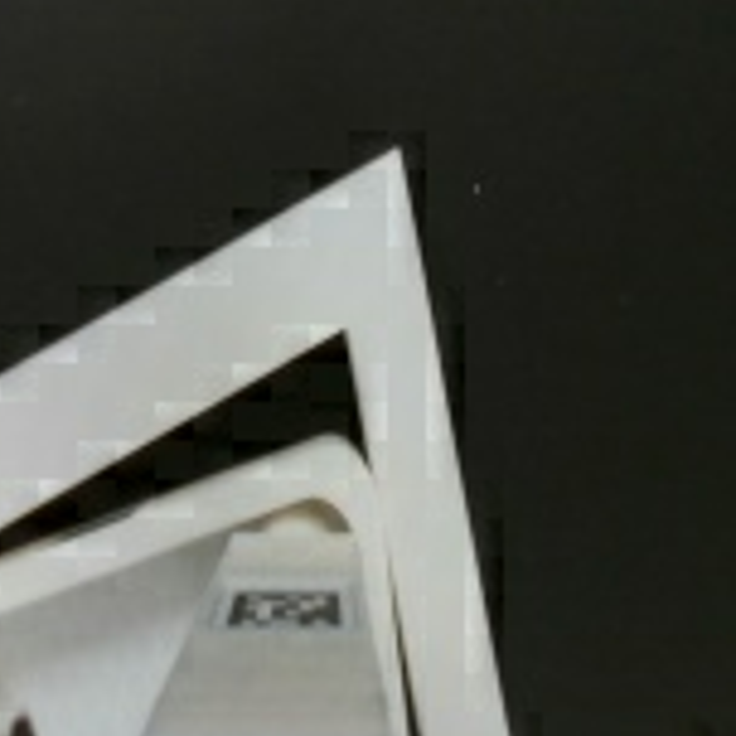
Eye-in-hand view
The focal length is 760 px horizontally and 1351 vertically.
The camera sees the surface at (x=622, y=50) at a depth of 22 cm.
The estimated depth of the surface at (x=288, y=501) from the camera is 19 cm.
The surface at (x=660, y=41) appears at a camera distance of 22 cm.
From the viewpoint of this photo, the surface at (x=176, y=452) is 21 cm away.
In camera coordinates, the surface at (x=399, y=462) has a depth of 19 cm.
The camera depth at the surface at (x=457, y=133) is 22 cm.
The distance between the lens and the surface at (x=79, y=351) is 18 cm.
